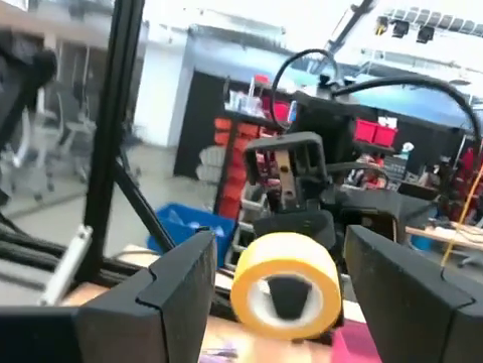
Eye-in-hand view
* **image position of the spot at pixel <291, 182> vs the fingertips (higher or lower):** higher
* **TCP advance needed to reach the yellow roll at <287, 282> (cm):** 6.8
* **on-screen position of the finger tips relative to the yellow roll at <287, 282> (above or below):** above
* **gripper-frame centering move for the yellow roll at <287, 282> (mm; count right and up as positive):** (12, -69)
